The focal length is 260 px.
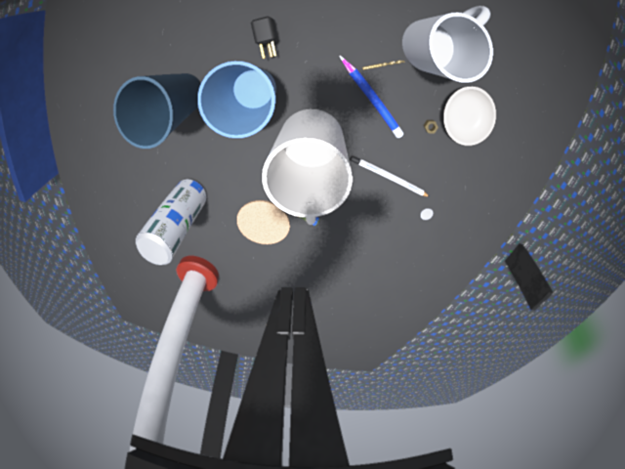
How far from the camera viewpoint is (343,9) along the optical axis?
8.15 inches

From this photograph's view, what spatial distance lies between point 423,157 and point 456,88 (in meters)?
0.109

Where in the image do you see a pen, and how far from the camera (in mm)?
[373,98], 267 mm

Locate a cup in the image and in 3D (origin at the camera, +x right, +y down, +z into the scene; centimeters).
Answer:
(236, 99), at (-9.3, -16.6, 27.7)

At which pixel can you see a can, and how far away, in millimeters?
(171,222), 284 millimeters

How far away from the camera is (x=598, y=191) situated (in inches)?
35.70

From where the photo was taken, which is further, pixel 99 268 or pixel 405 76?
pixel 99 268

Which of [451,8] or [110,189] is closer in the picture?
[451,8]

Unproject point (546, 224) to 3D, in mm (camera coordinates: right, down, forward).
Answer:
(1425, -62, 1113)

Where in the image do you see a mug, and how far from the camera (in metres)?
(309, 166), 0.336 metres

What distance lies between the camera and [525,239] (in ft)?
3.933

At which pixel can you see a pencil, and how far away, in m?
(387,175), 0.336 m

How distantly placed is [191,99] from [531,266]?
5.420ft

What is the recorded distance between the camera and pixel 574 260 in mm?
1312

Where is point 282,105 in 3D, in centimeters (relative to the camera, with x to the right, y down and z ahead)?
(-3.6, -15.8, 28.7)

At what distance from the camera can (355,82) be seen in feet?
0.870

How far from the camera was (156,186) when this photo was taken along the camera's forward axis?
1.193 ft

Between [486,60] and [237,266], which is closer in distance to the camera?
[486,60]

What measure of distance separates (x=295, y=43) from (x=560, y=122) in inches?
16.53

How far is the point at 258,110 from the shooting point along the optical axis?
0.905 feet

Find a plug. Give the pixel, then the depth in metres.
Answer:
[265, 33], 0.208 metres

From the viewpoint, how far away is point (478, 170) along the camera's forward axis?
1.069 feet

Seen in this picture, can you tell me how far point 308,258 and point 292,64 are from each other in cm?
31.3
